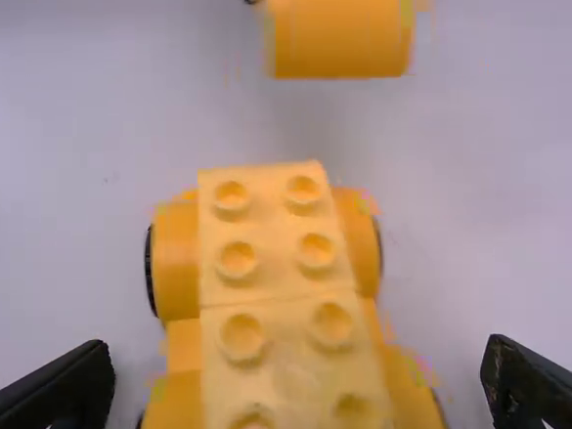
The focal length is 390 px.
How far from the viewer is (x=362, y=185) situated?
0.491 feet

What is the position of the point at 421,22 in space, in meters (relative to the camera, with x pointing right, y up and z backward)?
(0.084, 0.118, -0.234)

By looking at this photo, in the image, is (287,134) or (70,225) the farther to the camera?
(287,134)

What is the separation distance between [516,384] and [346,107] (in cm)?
13.3

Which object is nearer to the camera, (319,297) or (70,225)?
(319,297)

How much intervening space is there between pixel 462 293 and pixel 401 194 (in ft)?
0.142

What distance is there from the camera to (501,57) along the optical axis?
0.215 m

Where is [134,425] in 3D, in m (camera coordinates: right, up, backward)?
(-0.038, -0.053, -0.096)

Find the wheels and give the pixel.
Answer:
[149,271]

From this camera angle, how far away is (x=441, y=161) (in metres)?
0.160

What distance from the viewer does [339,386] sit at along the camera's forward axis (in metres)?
0.067

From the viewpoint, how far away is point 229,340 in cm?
7.1

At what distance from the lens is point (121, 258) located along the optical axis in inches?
4.90

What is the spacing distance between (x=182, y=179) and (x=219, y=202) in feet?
0.210

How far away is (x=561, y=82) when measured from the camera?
203 millimetres

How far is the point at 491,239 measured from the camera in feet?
0.449

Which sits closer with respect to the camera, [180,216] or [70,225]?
[180,216]

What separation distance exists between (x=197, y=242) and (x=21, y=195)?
3.44 inches
